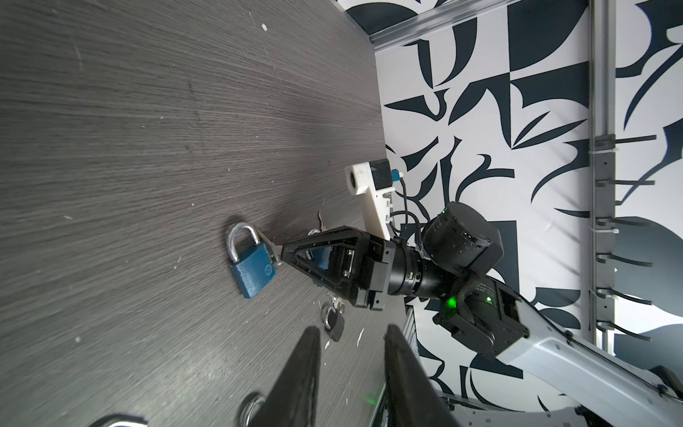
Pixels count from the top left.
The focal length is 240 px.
Say whether the arm needs to shift left or right to align with the smaller blue padlock. left
Approach-axis distance from fingertips to the smaller blue padlock, please. Answer in cm. Roughly is fine. Don't use digits. eleven centimetres
